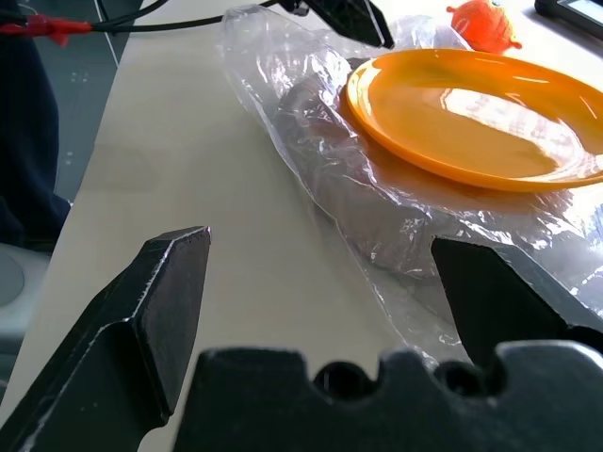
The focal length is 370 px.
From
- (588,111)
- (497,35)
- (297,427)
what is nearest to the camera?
(297,427)

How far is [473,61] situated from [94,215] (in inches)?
12.12

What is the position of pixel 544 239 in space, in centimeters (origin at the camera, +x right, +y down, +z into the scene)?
(12.2, 0.8, 18.1)

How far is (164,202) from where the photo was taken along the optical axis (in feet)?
0.803

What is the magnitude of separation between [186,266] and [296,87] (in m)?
0.232

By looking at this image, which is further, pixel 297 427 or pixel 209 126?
pixel 209 126

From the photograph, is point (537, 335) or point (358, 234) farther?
point (358, 234)

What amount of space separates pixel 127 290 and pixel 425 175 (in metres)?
0.169

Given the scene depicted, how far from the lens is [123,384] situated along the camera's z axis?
0.061 meters

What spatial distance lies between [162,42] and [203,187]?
0.208 m

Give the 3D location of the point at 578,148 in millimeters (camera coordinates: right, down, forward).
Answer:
(190, -51, 246)

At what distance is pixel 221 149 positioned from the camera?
28.1 cm

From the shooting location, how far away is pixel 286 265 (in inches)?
8.64

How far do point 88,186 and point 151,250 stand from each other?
20.3 cm

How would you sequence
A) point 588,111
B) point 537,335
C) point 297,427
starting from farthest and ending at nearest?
point 588,111, point 537,335, point 297,427

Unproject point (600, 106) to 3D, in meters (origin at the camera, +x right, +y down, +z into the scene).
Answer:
(0.201, -0.077, 0.242)

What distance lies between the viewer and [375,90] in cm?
27.0

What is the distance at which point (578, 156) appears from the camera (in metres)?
0.243

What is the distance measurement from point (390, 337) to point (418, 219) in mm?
64

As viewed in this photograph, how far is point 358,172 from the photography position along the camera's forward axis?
0.709ft

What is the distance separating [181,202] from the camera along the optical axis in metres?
0.246

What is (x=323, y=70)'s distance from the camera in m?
0.289

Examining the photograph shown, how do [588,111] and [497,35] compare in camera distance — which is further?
[497,35]
